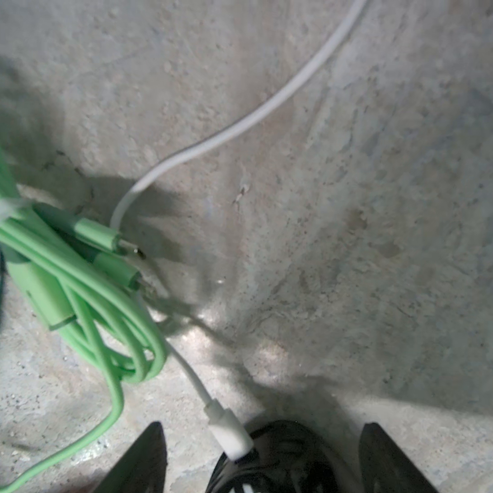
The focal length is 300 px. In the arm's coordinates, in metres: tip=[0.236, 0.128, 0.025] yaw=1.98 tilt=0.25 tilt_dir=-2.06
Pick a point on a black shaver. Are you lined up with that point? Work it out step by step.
Black shaver: pixel (267, 489)
Where the gripper would land: (270, 388)
Gap right in the image ≈ 0.004 m
Gap up in the image ≈ -0.014 m
Image right, in the arm's axes = (cos(yaw), sin(yaw)) = (cos(1.98), sin(1.98)) = (-0.398, 0.917)
Image up, in the arm's axes = (-sin(yaw), cos(yaw)) = (-0.917, -0.398)
Move = gap right · image right + gap up · image up = 0.004 · (-0.398, 0.917) + (-0.014) · (-0.917, -0.398) = (0.011, 0.009) m
Goal = tip + move = (0.236, 0.128) + (0.011, 0.009) = (0.247, 0.137) m
Distance to move = √(0.011² + 0.009²) = 0.014 m
Lined up (within 0.02 m)? 0.014 < 0.02, so yes
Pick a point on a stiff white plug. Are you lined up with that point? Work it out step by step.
Stiff white plug: pixel (229, 434)
Where the gripper would land: (270, 388)
Gap right in the image ≈ -0.012 m
Gap up in the image ≈ -0.007 m
Image right, in the arm's axes = (cos(yaw), sin(yaw)) = (cos(1.98), sin(1.98)) = (-0.398, 0.917)
Image up, in the arm's axes = (-sin(yaw), cos(yaw)) = (-0.917, -0.398)
Move = gap right · image right + gap up · image up = -0.012 · (-0.398, 0.917) + (-0.007) · (-0.917, -0.398) = (0.011, -0.008) m
Goal = tip + move = (0.236, 0.128) + (0.011, -0.008) = (0.247, 0.120) m
Distance to move = √(0.011² + (-0.008)²) = 0.014 m
Lined up (within 0.02 m)? 0.014 < 0.02, so yes
